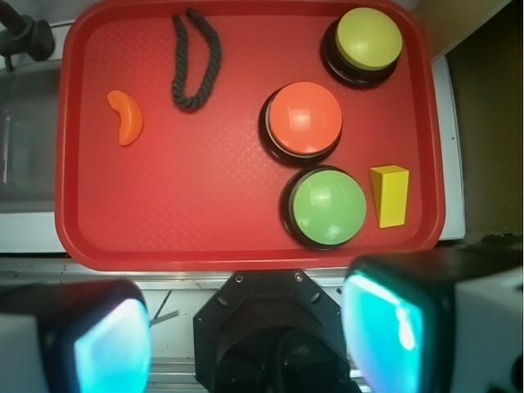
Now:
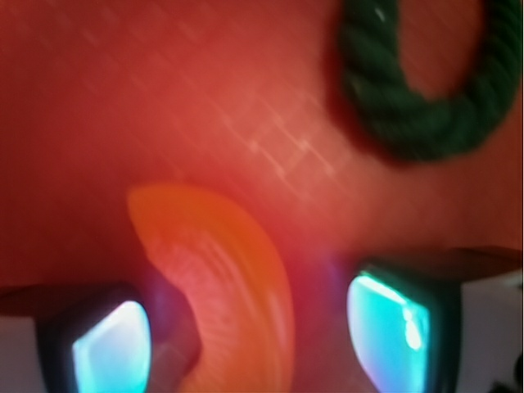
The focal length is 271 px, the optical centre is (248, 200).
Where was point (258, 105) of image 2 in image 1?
[158, 85]
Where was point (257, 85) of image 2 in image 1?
[158, 81]
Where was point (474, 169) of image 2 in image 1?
[208, 97]
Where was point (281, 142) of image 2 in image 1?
[163, 92]
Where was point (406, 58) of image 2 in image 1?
[191, 74]
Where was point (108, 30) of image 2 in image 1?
[129, 71]
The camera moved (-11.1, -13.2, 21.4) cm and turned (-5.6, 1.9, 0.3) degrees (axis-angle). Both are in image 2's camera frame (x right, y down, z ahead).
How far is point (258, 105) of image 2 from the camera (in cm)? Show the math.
Same point in image 1: (158, 85)
Lens distortion: small
Corrected for the turn = (158, 85) rotated by (5.6, -1.9, -0.3) degrees = (143, 51)
Shift in x = 143 - 258 = -115 px
Pixels from centre = 143 - 248 = -105 px
Depth = (focal length * move right - pixels from centre * move ahead) / shift = (271 * (-11.1) - (-105) * 21.4) / (-115) = (-3008.1 - (-2247)) / (-115) = -761.1 / (-115) = 6.6 cm
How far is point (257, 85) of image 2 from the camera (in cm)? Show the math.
Same point in image 1: (158, 81)
Lens distortion: small
Corrected for the turn = (158, 81) rotated by (5.6, -1.9, -0.3) degrees = (142, 47)
Shift in x = 142 - 257 = -115 px
Pixels from centre = 142 - 248 = -106 px
Depth = (focal length * move right - pixels from centre * move ahead) / shift = (271 * (-11.1) - (-106) * 21.4) / (-115) = (-3008.1 - (-2268.4)) / (-115) = -739.7 / (-115) = 6.4 cm
